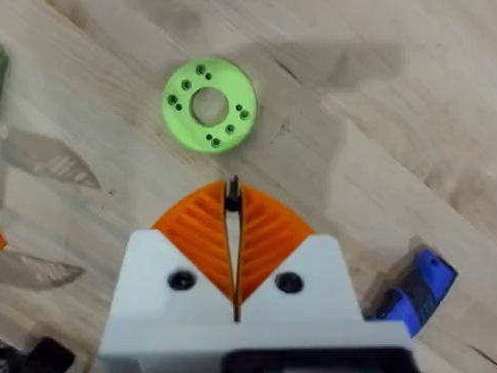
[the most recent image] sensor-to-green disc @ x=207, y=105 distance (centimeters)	36.7
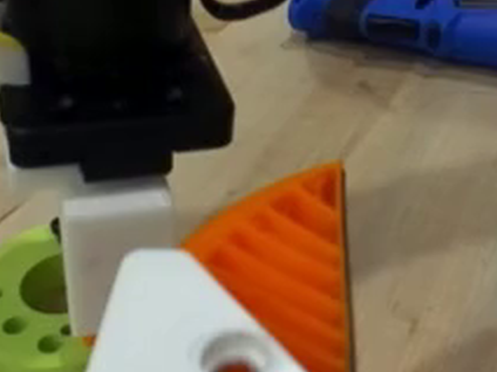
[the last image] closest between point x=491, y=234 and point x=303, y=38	point x=491, y=234
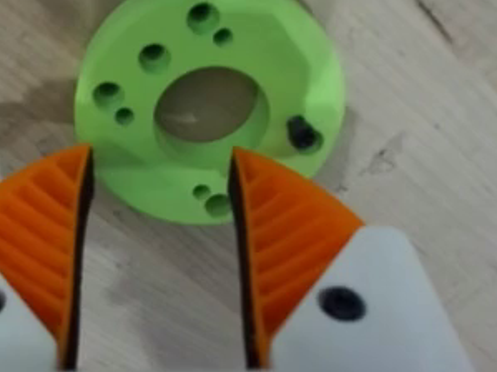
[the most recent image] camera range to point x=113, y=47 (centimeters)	17.6
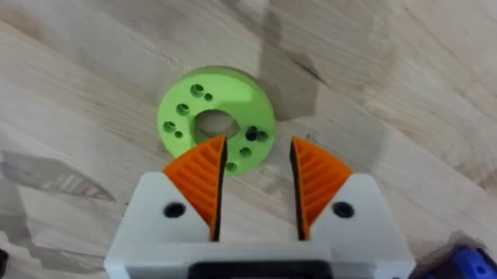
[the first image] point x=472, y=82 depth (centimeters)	37.0
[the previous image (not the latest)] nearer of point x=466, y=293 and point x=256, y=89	point x=256, y=89
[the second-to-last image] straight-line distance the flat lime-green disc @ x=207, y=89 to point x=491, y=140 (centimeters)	11.1
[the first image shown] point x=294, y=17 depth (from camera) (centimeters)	34.7
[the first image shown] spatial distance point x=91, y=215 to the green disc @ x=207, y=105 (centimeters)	17.2
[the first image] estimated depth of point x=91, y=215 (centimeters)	39.9
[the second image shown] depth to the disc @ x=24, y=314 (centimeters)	35.9
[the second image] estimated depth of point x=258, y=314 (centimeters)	12.0
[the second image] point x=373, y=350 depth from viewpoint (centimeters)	36.0
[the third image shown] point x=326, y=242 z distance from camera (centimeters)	15.5
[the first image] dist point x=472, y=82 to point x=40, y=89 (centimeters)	41.5
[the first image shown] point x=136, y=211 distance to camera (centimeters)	39.9
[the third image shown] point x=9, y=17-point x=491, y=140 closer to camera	point x=9, y=17
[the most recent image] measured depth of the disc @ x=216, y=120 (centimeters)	22.6
